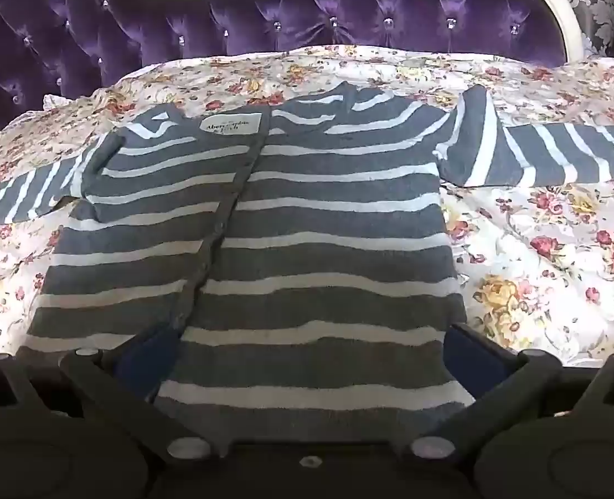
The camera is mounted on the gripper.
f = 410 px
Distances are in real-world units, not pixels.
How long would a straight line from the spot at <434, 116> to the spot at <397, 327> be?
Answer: About 9.8 inches.
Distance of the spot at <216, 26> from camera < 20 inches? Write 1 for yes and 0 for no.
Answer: 0
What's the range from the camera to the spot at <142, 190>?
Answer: About 13.7 inches.
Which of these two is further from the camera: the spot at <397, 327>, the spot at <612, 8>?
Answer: The spot at <612, 8>.
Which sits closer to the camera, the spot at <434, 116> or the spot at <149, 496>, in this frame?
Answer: The spot at <149, 496>.
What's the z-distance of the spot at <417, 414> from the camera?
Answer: About 6.7 inches.
